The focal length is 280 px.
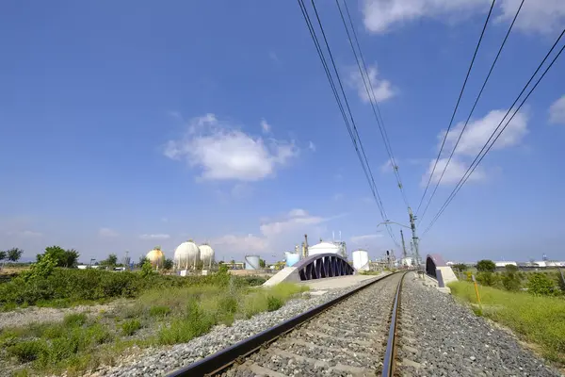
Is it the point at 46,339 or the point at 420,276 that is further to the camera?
the point at 420,276

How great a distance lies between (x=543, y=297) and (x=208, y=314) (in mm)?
14901

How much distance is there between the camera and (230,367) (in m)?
4.57

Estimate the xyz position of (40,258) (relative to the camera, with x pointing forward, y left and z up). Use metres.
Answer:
(35.69, 30.56, -8.88)

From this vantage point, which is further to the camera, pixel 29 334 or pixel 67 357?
pixel 29 334

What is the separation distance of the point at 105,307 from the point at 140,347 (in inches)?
673

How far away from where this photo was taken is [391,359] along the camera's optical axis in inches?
190

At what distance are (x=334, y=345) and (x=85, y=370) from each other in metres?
5.37

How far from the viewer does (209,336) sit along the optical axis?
776 centimetres

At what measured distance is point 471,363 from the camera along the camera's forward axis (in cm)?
547

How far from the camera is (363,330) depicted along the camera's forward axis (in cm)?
744

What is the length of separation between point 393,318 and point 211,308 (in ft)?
25.0

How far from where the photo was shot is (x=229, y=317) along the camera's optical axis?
35.7ft

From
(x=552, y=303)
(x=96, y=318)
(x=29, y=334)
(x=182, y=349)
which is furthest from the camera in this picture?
(x=96, y=318)

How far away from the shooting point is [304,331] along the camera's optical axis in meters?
6.99

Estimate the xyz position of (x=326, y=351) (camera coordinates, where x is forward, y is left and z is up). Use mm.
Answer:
(5465, -848, -3147)

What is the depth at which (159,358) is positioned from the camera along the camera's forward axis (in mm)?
5648

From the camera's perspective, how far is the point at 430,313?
1120 centimetres

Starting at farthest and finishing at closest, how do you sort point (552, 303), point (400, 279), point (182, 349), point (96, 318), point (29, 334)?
point (400, 279)
point (96, 318)
point (29, 334)
point (552, 303)
point (182, 349)

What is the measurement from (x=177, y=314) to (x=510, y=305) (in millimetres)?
15255

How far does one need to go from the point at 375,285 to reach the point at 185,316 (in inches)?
761

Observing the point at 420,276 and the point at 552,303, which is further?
the point at 420,276

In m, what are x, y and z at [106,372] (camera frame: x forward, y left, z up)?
(5.66, 3.53, -3.70)
